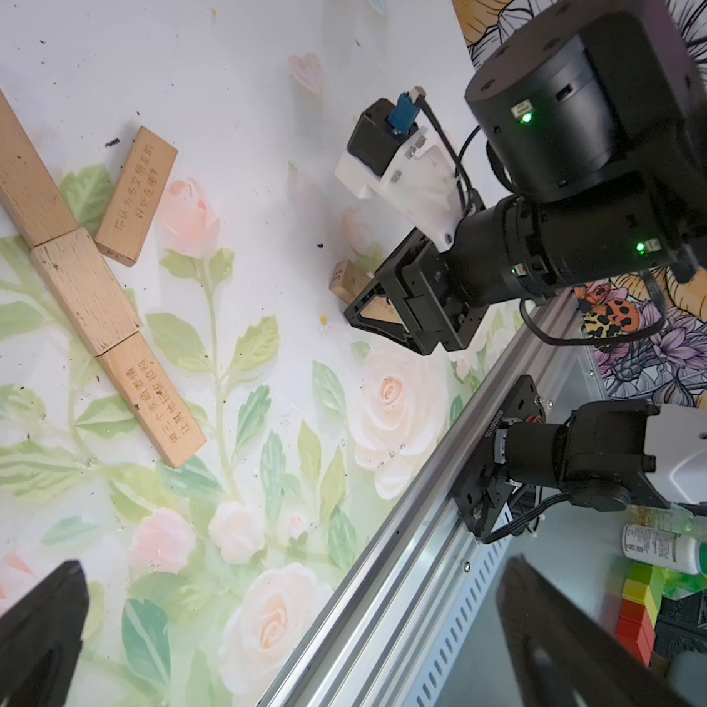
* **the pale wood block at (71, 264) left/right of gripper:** left
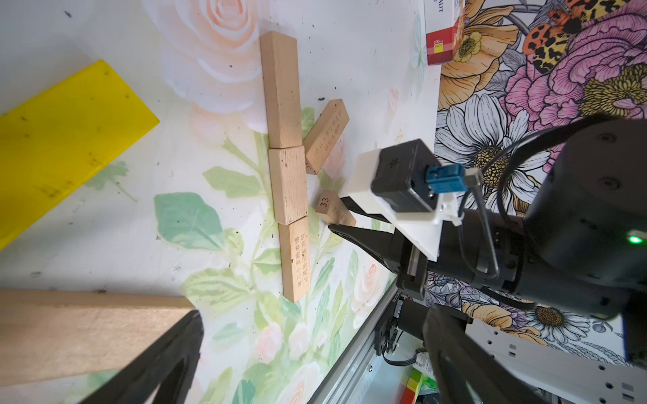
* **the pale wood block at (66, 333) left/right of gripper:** left
